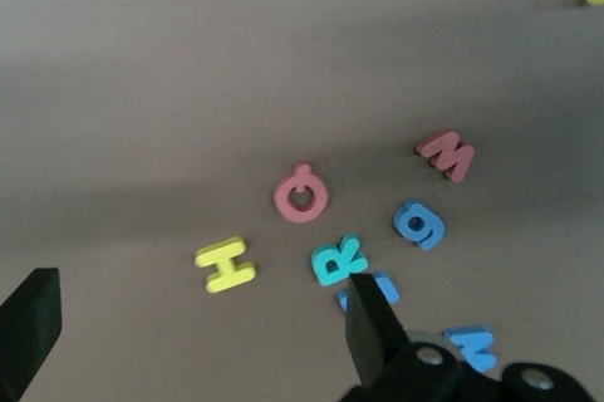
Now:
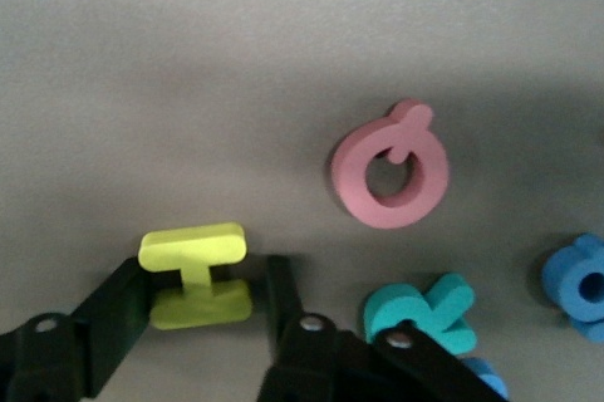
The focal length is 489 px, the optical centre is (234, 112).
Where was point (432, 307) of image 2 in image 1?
[340, 252]
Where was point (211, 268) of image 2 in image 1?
[230, 259]
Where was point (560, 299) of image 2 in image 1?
[402, 233]
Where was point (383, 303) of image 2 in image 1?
[317, 255]
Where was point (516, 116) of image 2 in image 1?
[353, 155]
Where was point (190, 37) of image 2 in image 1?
[195, 161]
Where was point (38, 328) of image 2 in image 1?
on the gripper
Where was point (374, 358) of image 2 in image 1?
on the gripper
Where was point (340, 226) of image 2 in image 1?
[287, 224]
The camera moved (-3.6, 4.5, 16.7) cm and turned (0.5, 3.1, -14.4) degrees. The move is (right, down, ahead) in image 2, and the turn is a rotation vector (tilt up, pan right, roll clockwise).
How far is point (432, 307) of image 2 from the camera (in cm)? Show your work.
In image 1: (340, 252)
Lens distortion: small
Without the rotation = (340, 252) rotated by (-0.5, -3.1, 14.4) degrees = (275, 274)
Parallax in x = 275 - 432 = -157 px
Pixels from centre = 275 - 234 = 41 px
Depth = (focal length * move right - pixels from centre * move ahead) / parallax = (489 * (-3.6) - 41 * 16.7) / (-157) = (-1760.4 - 684.7) / (-157) = -2445.1 / (-157) = 15.6 cm
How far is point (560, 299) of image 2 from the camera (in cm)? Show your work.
In image 1: (402, 233)
Lens distortion: small
Without the rotation = (402, 233) rotated by (-0.5, -3.1, 14.4) degrees = (338, 270)
Parallax in x = 338 - 560 = -222 px
Pixels from centre = 338 - 234 = 104 px
Depth = (focal length * move right - pixels from centre * move ahead) / parallax = (489 * (-3.6) - 104 * 16.7) / (-222) = (-1760.4 - 1736.8) / (-222) = -3497.2 / (-222) = 15.8 cm
